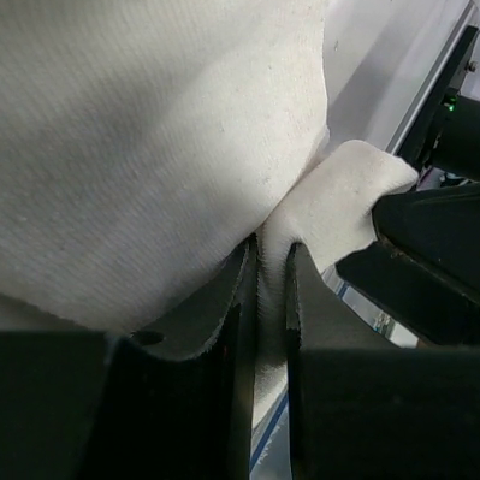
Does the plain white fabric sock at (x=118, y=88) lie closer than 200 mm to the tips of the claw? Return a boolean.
true
